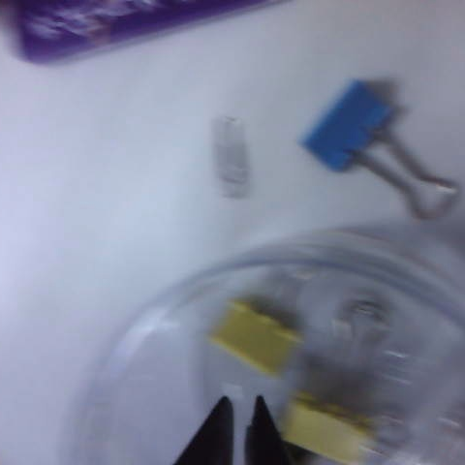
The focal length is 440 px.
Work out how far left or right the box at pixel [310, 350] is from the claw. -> It comes to 1.6 centimetres right.
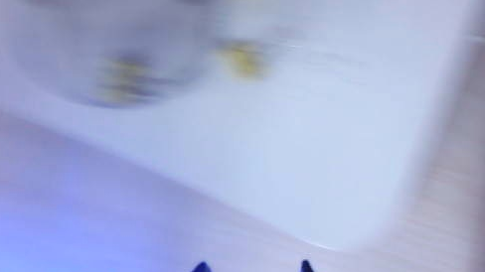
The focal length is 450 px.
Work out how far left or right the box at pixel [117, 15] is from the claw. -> It comes to 11.2 centimetres left.
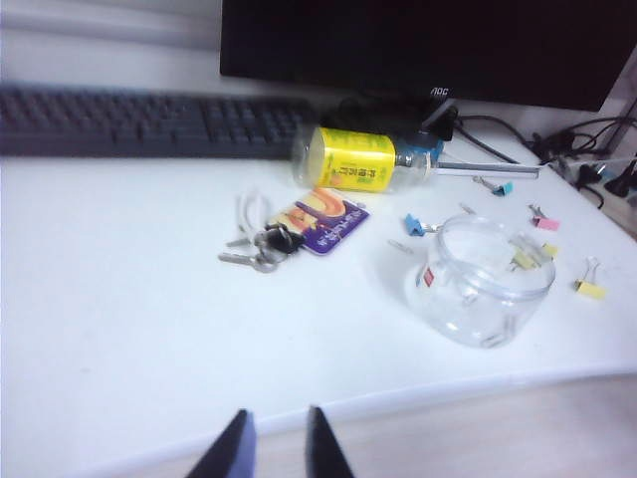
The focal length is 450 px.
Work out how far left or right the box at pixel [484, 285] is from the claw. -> It comes to 12.7 centimetres right.
